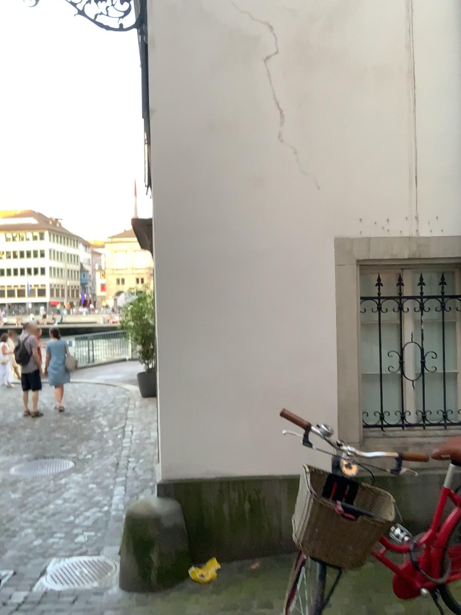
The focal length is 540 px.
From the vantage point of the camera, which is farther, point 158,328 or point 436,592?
point 158,328

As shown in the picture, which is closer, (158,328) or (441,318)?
(158,328)

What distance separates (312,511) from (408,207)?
232 cm

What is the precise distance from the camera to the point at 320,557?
6.74 ft

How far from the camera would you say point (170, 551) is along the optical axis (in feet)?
11.0

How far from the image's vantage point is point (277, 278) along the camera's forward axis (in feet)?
11.9

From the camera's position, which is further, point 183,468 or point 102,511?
point 102,511

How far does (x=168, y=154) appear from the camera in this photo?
11.8 feet

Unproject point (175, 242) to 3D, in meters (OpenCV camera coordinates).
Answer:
(-0.36, -0.43, 3.61)

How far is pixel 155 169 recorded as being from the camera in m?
3.65

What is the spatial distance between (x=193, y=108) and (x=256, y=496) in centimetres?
261

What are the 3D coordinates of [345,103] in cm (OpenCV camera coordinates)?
(77, -137, 363)

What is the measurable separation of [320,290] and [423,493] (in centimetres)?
146

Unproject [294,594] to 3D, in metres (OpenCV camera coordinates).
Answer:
(0.33, 1.46, 2.76)

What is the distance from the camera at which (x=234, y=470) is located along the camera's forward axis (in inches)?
143

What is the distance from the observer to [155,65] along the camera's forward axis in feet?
11.8

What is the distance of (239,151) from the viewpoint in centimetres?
360

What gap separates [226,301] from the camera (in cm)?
362

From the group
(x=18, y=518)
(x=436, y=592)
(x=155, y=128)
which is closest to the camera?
(x=436, y=592)

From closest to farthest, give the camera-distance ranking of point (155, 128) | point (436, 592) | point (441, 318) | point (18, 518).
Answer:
point (436, 592) < point (155, 128) < point (441, 318) < point (18, 518)

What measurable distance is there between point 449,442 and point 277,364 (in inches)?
57.5

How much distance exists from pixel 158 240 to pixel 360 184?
4.62ft

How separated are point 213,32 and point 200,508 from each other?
316 centimetres
